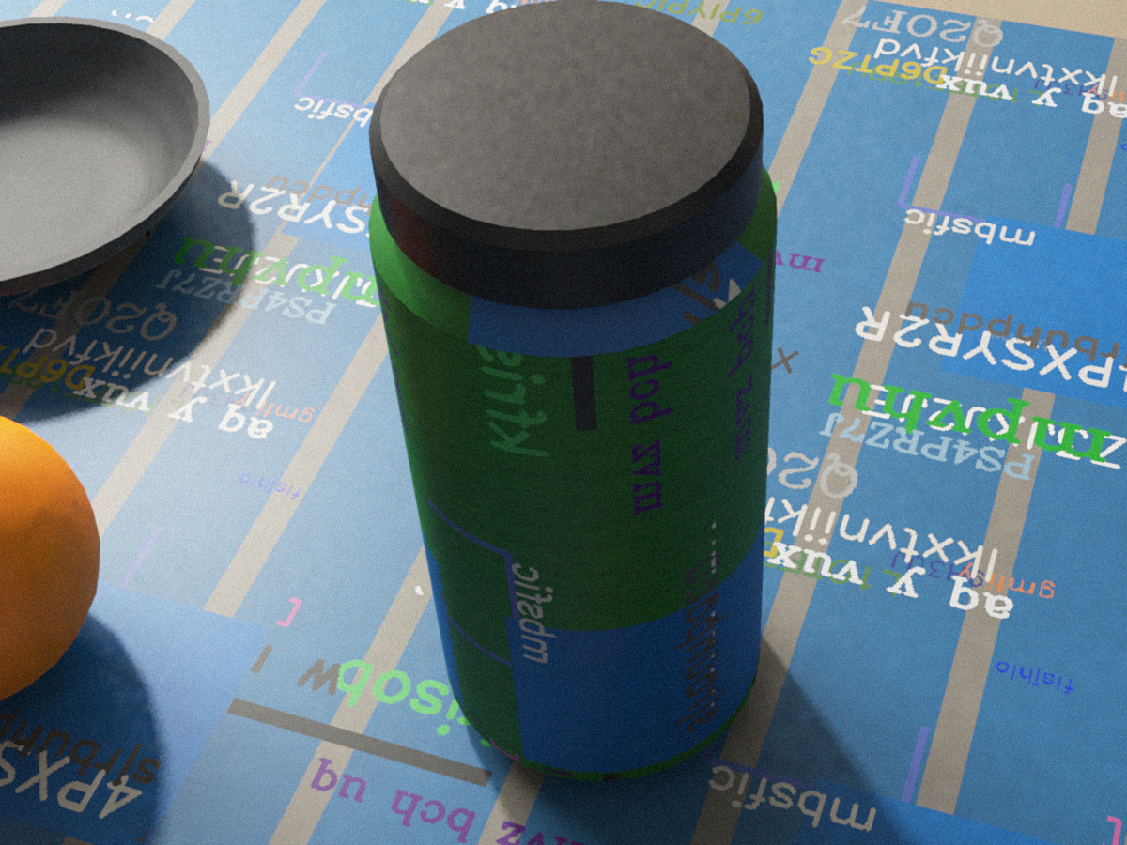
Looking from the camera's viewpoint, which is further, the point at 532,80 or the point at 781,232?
the point at 781,232

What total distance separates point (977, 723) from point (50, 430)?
219 mm

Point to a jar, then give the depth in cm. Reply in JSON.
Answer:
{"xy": [583, 373], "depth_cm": 26.0}

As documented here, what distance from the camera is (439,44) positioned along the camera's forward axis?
0.906 ft

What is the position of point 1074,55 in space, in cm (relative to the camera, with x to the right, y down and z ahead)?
(14.0, -10.0, 49.4)

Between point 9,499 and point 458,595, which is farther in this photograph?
point 9,499

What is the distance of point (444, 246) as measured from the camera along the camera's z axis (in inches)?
9.95

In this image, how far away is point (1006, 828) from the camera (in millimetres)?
337

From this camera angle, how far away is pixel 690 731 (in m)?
0.338

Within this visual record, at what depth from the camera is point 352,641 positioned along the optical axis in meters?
0.375

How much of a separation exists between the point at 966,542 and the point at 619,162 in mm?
162

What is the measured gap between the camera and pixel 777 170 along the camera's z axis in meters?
0.468

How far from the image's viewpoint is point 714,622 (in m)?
0.318

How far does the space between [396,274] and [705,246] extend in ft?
0.154

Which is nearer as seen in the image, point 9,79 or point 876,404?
point 876,404

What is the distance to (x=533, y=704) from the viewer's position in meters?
0.327

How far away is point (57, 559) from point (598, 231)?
0.151 m

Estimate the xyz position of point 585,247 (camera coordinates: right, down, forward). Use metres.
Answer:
(0.003, -0.024, 0.246)
